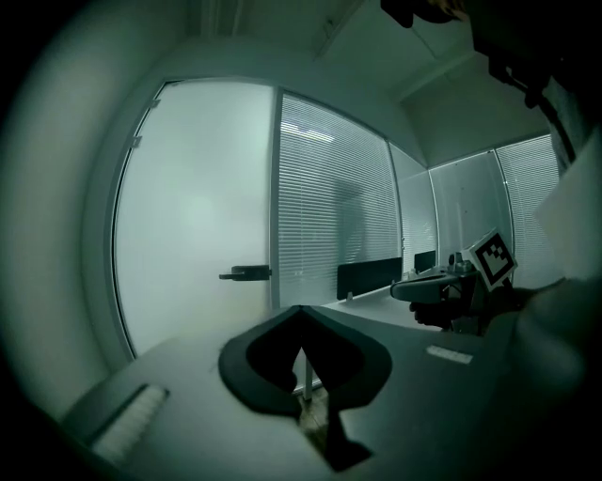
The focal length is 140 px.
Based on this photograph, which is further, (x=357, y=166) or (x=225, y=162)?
(x=357, y=166)

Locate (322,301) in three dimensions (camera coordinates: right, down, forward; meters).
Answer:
(0.132, 0.422, 0.883)

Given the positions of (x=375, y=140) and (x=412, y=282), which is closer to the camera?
(x=412, y=282)

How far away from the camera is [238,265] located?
0.69m

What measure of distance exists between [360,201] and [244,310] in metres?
1.11

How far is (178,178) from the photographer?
0.57m

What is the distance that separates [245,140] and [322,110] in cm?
77.3

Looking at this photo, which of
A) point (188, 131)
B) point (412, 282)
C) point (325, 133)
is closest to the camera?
point (412, 282)

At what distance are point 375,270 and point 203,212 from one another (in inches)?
47.71

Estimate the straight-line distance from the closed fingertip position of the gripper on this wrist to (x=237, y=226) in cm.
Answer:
68.6

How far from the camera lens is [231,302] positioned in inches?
25.93

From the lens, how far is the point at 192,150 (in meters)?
0.60

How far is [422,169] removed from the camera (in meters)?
1.71

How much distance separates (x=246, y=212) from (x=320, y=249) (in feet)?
1.62

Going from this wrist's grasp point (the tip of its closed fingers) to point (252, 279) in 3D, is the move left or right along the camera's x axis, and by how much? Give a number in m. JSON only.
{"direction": "left", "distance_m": 0.236}

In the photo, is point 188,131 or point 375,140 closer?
point 188,131

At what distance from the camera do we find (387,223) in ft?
3.96

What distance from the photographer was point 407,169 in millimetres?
1459

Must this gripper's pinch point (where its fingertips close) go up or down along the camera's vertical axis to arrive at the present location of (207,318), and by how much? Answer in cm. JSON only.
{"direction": "down", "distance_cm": 36.9}

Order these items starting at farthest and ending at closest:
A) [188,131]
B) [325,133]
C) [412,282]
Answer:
[325,133] > [188,131] > [412,282]

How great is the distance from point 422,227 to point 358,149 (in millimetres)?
1298

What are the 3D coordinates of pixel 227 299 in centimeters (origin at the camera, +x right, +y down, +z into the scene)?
(-38.7, 32.1, 65.1)

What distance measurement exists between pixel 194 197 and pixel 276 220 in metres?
0.45

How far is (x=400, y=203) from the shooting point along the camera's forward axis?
1288 mm

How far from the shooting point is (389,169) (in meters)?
1.30

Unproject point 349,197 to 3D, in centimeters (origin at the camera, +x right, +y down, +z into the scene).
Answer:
(35.9, -30.2, 102.7)

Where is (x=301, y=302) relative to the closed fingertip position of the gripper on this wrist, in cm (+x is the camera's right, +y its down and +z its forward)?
(-1.2, 35.0, 71.3)
